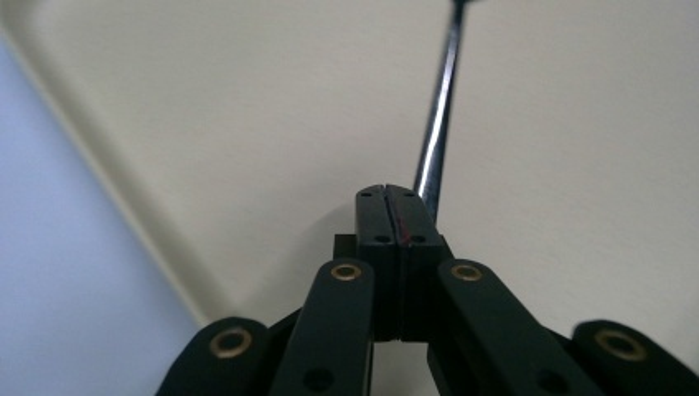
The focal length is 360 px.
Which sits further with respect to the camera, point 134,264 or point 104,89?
point 104,89

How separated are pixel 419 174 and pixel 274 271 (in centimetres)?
6.0

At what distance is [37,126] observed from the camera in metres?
0.127

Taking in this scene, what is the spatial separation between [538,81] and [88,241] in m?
0.175

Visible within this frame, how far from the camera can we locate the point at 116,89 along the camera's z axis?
0.133 m

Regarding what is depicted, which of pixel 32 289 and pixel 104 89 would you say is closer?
pixel 32 289

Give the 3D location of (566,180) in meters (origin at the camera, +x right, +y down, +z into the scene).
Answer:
(0.080, -0.007, 0.132)

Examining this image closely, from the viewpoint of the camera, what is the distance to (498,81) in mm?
145

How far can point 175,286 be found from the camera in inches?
4.11

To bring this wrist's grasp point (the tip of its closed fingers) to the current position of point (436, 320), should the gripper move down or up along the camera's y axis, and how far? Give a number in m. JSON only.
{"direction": "down", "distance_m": 0.019}

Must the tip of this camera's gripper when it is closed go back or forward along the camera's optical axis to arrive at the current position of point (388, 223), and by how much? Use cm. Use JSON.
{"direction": "back", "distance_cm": 2.8}

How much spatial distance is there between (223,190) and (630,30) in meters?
0.189

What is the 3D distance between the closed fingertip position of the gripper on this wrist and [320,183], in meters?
0.025

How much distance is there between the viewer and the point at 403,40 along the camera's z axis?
0.150 meters

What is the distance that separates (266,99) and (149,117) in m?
0.042

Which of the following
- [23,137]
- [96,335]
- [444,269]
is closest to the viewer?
[444,269]

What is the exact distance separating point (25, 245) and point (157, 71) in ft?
0.243

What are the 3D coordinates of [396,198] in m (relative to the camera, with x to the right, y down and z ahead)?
(0.013, 0.000, 0.098)

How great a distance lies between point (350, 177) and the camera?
12.4 centimetres

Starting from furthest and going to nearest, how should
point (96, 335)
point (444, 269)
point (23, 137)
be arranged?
1. point (23, 137)
2. point (96, 335)
3. point (444, 269)

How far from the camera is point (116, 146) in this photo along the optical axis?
0.123 meters

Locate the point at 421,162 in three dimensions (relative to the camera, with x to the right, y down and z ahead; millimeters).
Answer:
(26, -13, 129)

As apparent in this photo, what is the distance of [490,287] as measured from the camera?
0.066m

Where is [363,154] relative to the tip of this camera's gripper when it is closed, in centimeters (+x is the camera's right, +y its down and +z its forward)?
(-0.5, -2.3, 1.5)

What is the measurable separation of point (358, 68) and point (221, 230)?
0.268 feet

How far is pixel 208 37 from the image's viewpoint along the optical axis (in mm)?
146

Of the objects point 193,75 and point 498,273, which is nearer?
point 498,273
